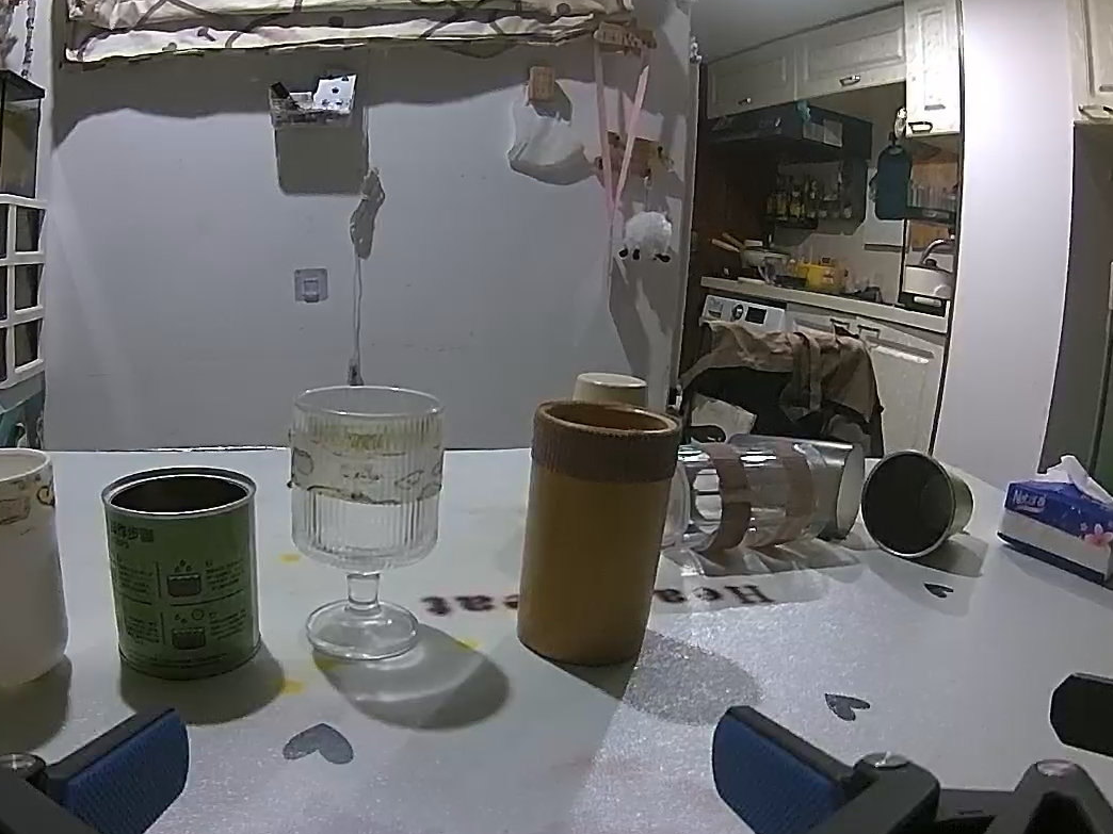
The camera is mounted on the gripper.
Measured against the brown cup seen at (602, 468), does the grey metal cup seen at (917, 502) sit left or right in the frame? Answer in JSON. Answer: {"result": "right"}
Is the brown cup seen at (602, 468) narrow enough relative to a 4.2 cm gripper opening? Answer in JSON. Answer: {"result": false}
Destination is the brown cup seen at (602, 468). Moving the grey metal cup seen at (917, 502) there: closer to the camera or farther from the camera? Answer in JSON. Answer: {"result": "closer"}
